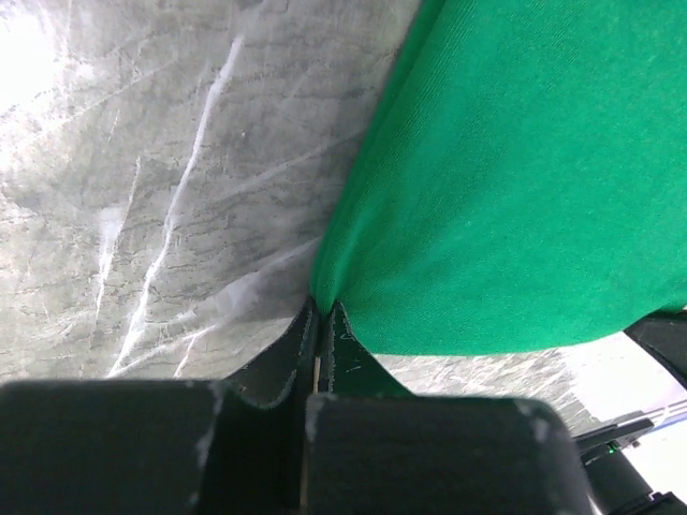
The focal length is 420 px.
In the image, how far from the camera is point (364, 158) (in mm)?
115

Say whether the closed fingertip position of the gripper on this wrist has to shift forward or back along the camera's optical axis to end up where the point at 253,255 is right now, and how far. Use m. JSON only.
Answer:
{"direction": "back", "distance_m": 0.023}

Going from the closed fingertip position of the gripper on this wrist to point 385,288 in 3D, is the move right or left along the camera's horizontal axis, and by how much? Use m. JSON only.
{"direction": "right", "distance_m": 0.021}

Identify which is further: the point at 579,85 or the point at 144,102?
the point at 579,85

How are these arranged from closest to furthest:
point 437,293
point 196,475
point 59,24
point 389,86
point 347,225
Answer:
point 196,475, point 59,24, point 389,86, point 347,225, point 437,293

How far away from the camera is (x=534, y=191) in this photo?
5.62 inches

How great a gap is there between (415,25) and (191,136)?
0.058 m

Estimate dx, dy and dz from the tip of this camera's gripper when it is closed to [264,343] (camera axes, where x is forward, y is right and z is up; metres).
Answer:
(0.007, -0.023, -0.013)

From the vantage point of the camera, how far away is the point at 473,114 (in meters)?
0.115

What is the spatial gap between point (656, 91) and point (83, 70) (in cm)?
15.8

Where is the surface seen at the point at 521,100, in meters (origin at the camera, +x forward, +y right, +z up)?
(0.117, 0.050, 0.045)

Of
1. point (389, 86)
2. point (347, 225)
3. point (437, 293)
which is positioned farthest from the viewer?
point (437, 293)

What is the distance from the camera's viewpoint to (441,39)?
9.9 cm

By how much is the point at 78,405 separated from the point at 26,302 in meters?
0.099

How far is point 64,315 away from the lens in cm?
11.7

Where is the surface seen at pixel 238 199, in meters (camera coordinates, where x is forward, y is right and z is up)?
(0.111, -0.027, 0.016)

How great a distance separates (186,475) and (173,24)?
3.22 inches

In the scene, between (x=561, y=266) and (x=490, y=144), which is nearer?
(x=490, y=144)

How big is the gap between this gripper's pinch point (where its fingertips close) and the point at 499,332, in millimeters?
91

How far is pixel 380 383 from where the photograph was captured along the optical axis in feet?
0.257

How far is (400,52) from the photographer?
0.100 m

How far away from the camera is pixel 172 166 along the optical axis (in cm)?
9.9

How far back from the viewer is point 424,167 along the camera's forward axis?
12.2cm

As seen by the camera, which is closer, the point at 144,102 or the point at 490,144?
the point at 144,102

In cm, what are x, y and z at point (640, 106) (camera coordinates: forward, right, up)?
(13.3, 9.6, 4.9)

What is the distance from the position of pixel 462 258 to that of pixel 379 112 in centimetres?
6.6

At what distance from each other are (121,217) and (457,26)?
0.093 m
